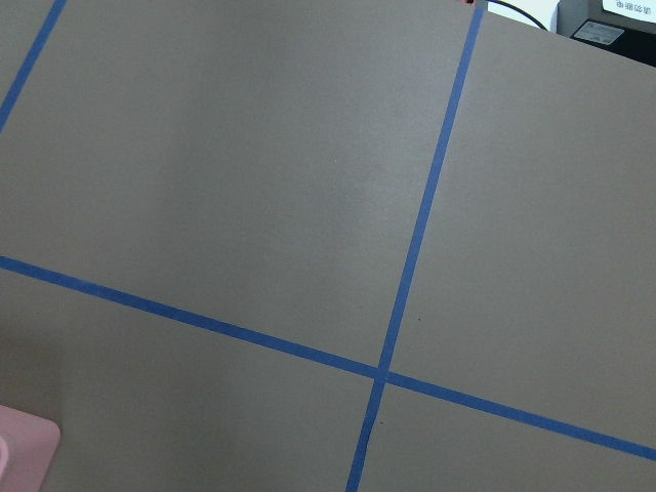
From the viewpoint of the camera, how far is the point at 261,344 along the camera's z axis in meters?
0.407

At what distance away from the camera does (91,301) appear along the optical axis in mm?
398

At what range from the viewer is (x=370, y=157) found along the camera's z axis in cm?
45.4

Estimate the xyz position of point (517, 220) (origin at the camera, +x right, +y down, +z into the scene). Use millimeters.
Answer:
(182, -23, 456)

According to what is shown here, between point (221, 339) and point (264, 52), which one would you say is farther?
point (264, 52)

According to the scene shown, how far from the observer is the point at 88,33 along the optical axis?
1.469 ft

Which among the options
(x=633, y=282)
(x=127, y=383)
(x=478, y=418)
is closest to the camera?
(x=127, y=383)

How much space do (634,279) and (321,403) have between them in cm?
32.5

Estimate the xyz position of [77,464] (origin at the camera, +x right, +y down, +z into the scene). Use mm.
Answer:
(-198, 174, 371)

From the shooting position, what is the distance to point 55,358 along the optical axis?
0.386 m

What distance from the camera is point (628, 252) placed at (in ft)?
1.517

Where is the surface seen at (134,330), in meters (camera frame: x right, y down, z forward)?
(-0.163, 0.073, 0.397)

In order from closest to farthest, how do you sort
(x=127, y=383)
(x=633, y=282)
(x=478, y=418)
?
(x=127, y=383) → (x=478, y=418) → (x=633, y=282)

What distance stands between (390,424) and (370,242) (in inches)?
6.29

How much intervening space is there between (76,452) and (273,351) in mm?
172

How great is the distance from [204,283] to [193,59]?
21.7cm

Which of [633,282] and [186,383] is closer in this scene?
[186,383]

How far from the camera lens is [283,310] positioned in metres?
0.414

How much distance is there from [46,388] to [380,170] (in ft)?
1.122

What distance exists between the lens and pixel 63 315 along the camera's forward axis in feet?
1.290

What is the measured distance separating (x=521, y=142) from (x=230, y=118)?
28.8 cm

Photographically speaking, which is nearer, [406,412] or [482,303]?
[406,412]

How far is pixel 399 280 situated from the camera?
43.1 cm
